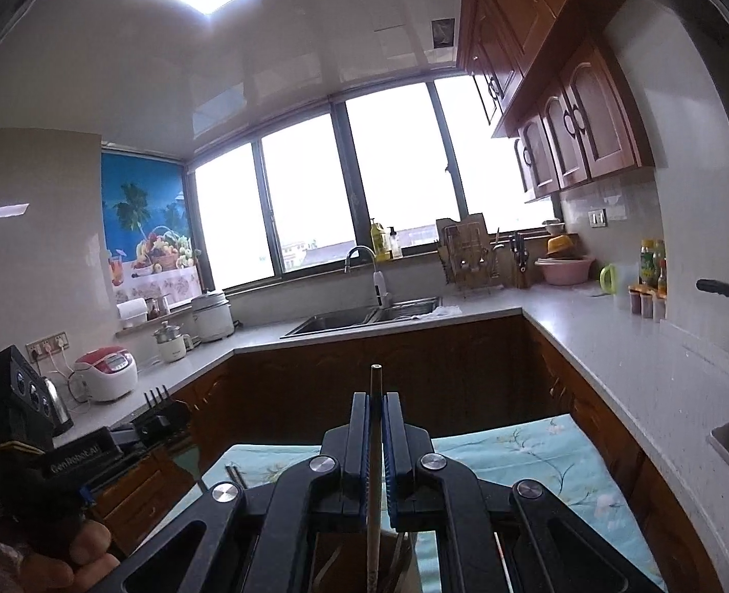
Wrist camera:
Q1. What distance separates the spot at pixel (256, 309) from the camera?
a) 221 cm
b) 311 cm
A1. a) 221 cm

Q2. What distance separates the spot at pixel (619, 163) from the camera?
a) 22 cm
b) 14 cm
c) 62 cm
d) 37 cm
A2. c) 62 cm

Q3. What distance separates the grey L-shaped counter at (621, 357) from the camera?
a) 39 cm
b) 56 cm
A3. b) 56 cm

